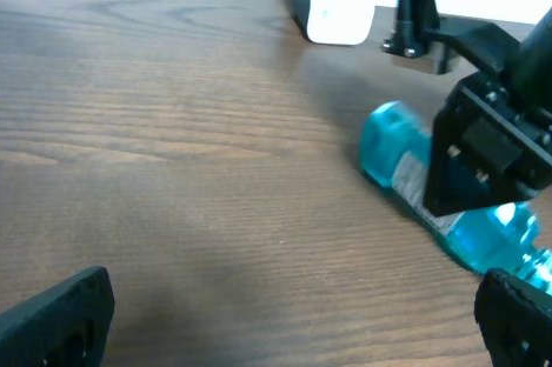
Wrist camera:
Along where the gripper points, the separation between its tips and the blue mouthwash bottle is 134 mm.
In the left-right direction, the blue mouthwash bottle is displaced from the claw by 130 mm to the right.
